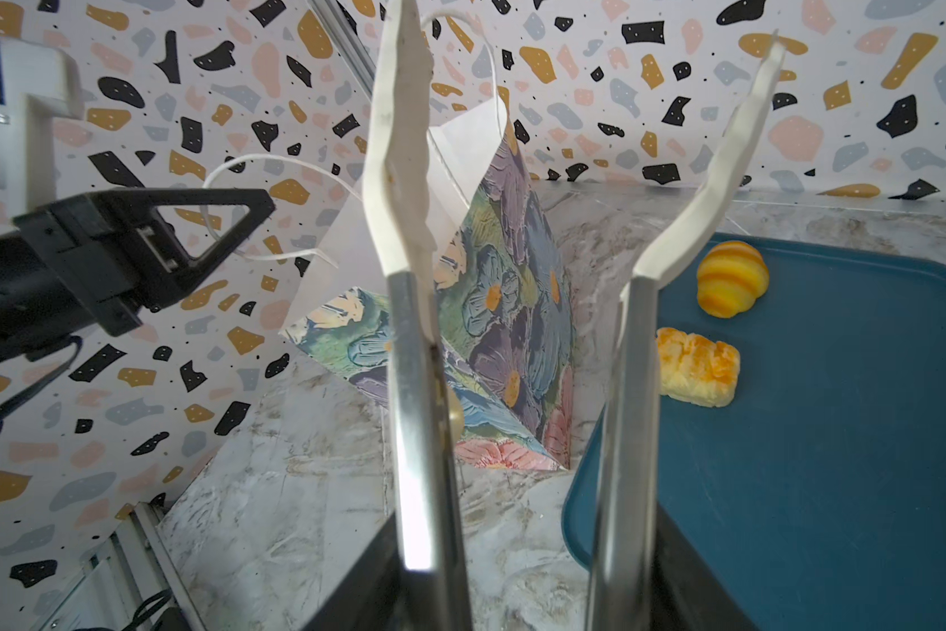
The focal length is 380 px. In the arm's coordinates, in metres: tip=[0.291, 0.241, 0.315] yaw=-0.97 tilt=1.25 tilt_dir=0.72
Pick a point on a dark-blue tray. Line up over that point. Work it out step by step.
Dark-blue tray: pixel (843, 483)
Spot straight below the gripper: (653, 619)
Offset right in the picture ≈ 0.165 m
Offset up in the picture ≈ 0.073 m
Picture right, in the arm's axes = (cos(yaw), sin(yaw)) = (cos(-0.97), sin(-0.97)) = (0.565, -0.825)
Picture up, in the arm's axes = (-sin(yaw), cos(yaw)) = (0.825, 0.565)
Move = offset right × picture right + offset up × picture up = 0.165 × (0.565, -0.825) + 0.073 × (0.825, 0.565) = (0.153, -0.095) m
New position = tip + move = (0.291, 0.241) + (0.153, -0.095) = (0.444, 0.146) m
Length of the move = √(0.153² + (-0.095)²) = 0.180 m
Lined up before moving (within 0.02 m)? 0.180 ≥ 0.02, so no
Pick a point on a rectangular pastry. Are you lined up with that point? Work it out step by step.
Rectangular pastry: pixel (697, 374)
Spot straight below the gripper: (653, 619)
Offset right in the picture ≈ 0.081 m
Offset up in the picture ≈ 0.157 m
Picture right, in the arm's axes = (cos(yaw), sin(yaw)) = (cos(-0.97), sin(-0.97)) = (0.565, -0.825)
Picture up, in the arm's axes = (-sin(yaw), cos(yaw)) = (0.825, 0.565)
Move = offset right × picture right + offset up × picture up = 0.081 × (0.565, -0.825) + 0.157 × (0.825, 0.565) = (0.175, 0.022) m
New position = tip + move = (0.291, 0.241) + (0.175, 0.022) = (0.466, 0.263) m
Length of the move = √(0.175² + 0.022²) = 0.176 m
Lined up (within 0.02 m)? 0.176 ≥ 0.02, so no
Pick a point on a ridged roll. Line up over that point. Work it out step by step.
Ridged roll: pixel (732, 278)
Spot straight below the gripper: (653, 619)
Offset right in the picture ≈ 0.145 m
Offset up in the picture ≈ 0.252 m
Picture right, in the arm's axes = (cos(yaw), sin(yaw)) = (cos(-0.97), sin(-0.97)) = (0.565, -0.825)
Picture up, in the arm's axes = (-sin(yaw), cos(yaw)) = (0.825, 0.565)
Move = offset right × picture right + offset up × picture up = 0.145 × (0.565, -0.825) + 0.252 × (0.825, 0.565) = (0.290, 0.023) m
New position = tip + move = (0.291, 0.241) + (0.290, 0.023) = (0.581, 0.264) m
Length of the move = √(0.290² + 0.023²) = 0.291 m
Lined up before moving (within 0.02 m)? 0.291 ≥ 0.02, so no
